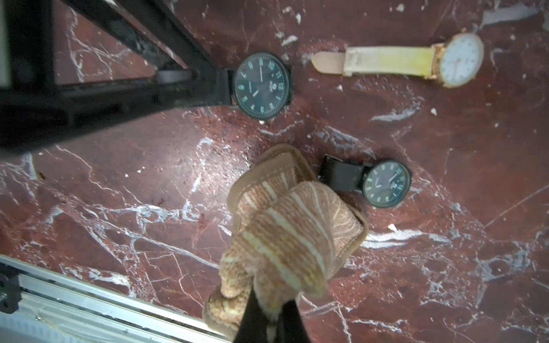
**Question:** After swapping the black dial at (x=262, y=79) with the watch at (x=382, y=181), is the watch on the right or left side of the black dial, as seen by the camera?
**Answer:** left

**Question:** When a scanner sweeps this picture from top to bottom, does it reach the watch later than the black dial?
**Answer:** yes

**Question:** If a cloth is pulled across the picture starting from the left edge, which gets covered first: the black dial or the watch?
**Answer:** the black dial

